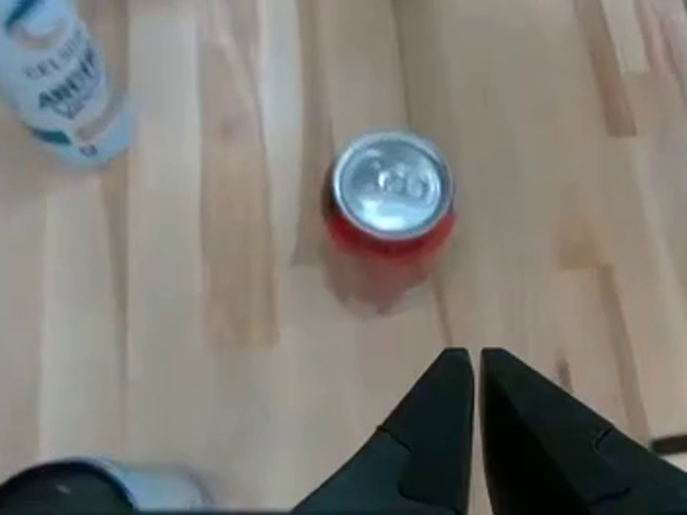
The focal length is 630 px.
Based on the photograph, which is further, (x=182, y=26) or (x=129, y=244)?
(x=182, y=26)

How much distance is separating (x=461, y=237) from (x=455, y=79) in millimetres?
122

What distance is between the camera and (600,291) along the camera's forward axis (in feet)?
1.307

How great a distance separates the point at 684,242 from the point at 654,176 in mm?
52

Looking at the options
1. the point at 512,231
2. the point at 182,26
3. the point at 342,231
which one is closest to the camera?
the point at 342,231

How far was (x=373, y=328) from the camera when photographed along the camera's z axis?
1.278 feet

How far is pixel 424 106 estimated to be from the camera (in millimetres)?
443

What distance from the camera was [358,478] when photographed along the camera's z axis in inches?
2.48

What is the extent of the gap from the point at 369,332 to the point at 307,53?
205 mm

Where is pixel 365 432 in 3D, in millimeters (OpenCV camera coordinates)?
(14, 102, 369)

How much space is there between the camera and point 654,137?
17.23 inches

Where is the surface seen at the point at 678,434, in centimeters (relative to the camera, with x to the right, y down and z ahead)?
(20.7, 11.0, 36.7)

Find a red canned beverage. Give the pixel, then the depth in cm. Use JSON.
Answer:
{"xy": [389, 209], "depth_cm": 28.2}

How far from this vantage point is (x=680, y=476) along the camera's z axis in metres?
0.060

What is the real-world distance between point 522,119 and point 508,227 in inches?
3.31

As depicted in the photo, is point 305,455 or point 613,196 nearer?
point 305,455

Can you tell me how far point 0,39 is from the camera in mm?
305

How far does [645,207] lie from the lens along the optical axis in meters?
0.419
